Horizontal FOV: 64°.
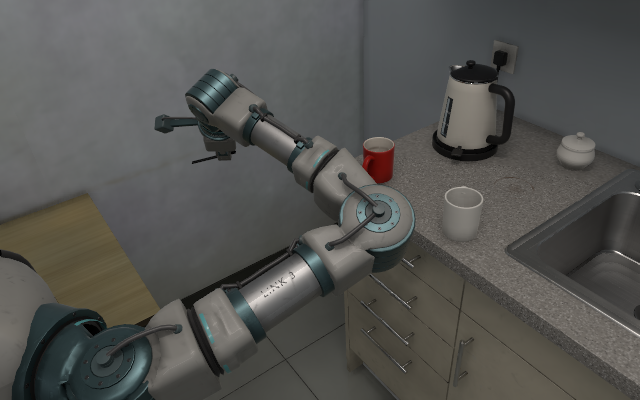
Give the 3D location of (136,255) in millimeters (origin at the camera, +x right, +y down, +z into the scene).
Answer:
(-669, 202, 1874)

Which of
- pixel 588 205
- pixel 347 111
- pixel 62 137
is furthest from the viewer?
pixel 347 111

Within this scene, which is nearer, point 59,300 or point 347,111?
point 59,300

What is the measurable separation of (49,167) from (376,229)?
1.29 metres

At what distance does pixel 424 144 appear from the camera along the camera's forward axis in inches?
57.92

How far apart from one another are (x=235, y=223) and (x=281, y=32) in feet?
2.52

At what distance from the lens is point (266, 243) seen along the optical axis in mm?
2240

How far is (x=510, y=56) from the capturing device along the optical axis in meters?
1.50

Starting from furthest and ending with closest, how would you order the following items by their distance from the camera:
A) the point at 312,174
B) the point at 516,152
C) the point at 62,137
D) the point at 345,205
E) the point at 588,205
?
the point at 62,137 → the point at 516,152 → the point at 588,205 → the point at 312,174 → the point at 345,205

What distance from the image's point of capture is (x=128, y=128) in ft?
5.38

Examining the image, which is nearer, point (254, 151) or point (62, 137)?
point (62, 137)

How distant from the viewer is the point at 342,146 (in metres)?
2.24

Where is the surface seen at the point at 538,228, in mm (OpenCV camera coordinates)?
(485, 63, 1139)

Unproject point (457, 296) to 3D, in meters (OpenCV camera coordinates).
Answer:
(0.320, 0.224, 1.195)

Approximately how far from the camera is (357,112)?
2.20 m

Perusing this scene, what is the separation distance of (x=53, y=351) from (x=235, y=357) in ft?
0.63

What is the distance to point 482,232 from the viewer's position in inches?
45.05

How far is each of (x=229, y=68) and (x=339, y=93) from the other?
0.52 metres

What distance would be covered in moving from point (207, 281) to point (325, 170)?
158.6 cm

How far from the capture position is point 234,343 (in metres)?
0.56

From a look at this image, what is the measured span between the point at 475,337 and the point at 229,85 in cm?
82.6

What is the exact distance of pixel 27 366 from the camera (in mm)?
540
